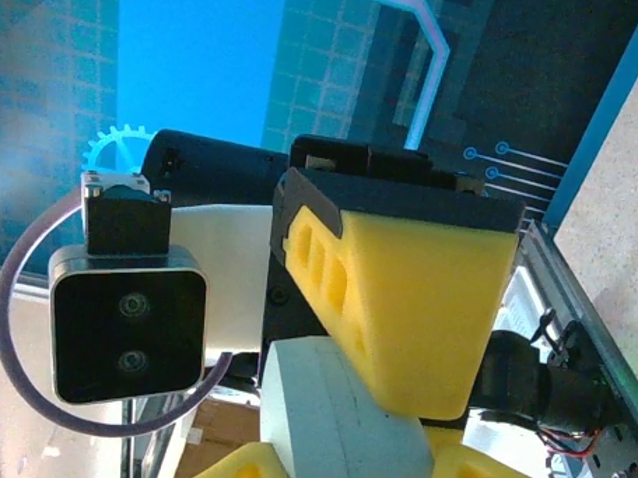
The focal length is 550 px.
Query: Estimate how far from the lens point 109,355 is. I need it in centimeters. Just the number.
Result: 15.5
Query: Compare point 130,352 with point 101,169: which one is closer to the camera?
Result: point 130,352
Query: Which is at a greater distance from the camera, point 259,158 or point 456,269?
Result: point 259,158
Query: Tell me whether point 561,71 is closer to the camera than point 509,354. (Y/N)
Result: N
